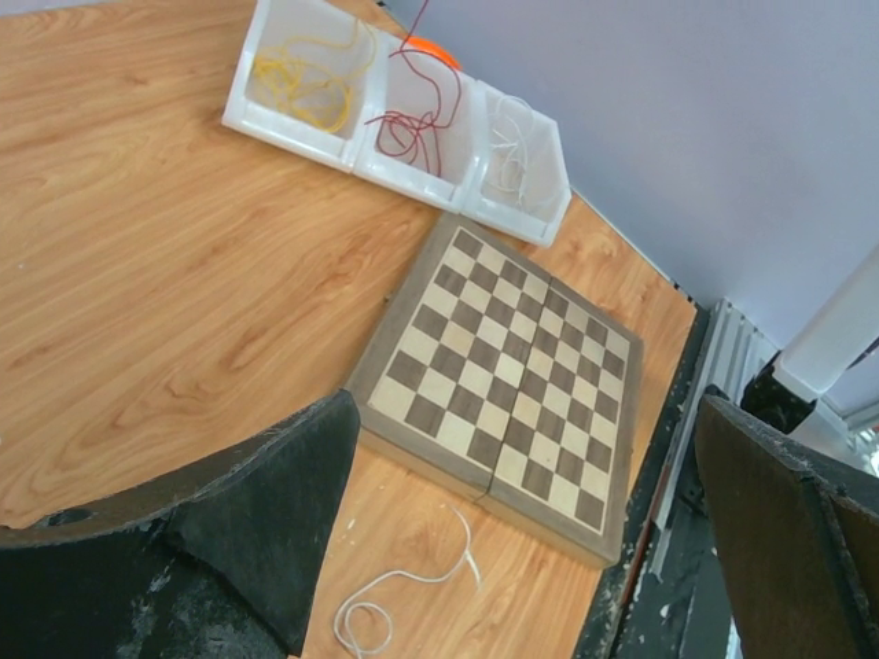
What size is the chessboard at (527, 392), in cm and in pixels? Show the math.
True span ≈ 28.3 cm
Opposite edges: (385, 315), (630, 448)
Span in the image = sqrt((630 - 385)^2 + (448 - 315)^2) = 279 px
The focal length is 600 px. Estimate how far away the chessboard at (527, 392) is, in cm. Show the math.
Depth = focal length * true span / span in the image = 600 * 28.3 / 279 = 60.9 cm
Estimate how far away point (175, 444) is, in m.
0.401
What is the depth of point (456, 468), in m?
0.487
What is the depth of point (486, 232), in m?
0.664
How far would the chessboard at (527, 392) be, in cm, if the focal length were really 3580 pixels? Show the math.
Depth = focal length * true span / span in the image = 3580 * 28.3 / 279 = 363.1 cm
